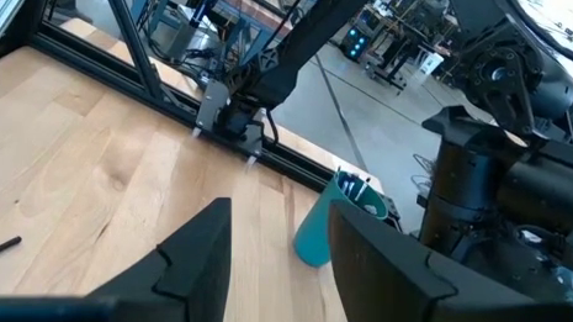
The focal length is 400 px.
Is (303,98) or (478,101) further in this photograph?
(303,98)

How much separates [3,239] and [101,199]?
114mm

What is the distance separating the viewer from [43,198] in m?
0.394

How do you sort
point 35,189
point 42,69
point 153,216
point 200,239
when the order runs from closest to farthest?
1. point 200,239
2. point 35,189
3. point 153,216
4. point 42,69

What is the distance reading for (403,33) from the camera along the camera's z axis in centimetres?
527.7

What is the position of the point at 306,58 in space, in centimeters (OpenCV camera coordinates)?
(2.8, -15.3, 59.6)

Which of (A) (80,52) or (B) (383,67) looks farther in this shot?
(B) (383,67)

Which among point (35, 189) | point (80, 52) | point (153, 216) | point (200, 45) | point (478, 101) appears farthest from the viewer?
point (200, 45)

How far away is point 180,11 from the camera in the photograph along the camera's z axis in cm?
320.4

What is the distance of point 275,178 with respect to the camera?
2.304 feet

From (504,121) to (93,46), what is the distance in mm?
615

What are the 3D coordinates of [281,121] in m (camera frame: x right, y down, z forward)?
(-0.047, -0.317, 3.202)

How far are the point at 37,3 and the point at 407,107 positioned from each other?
5.335 m

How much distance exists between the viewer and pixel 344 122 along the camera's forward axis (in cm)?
391.1

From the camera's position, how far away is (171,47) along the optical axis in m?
2.745

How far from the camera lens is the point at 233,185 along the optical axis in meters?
0.613

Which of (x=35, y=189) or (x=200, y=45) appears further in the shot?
(x=200, y=45)

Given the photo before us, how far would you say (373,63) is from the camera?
549.6 centimetres

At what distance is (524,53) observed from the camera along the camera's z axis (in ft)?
1.026

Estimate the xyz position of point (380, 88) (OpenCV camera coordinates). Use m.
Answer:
(1.244, -0.984, 5.502)

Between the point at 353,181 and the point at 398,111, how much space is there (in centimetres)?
497.9

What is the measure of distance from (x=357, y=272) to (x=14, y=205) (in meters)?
0.397

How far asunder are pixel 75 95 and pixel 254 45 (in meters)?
1.434
